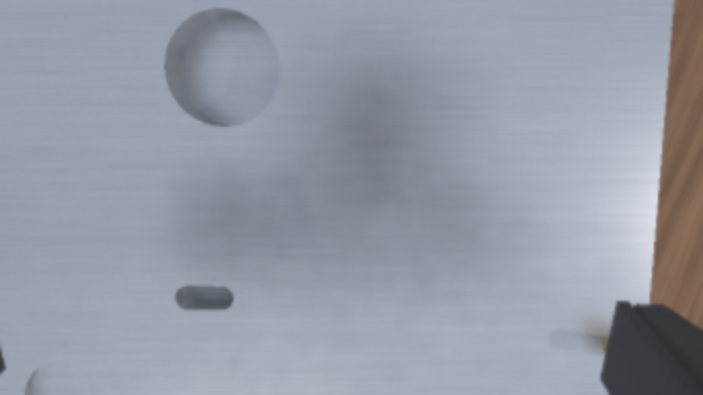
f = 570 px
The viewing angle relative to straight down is 8 degrees.
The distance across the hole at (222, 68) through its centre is 0.03 m.
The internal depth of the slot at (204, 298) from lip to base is 0.01 m.
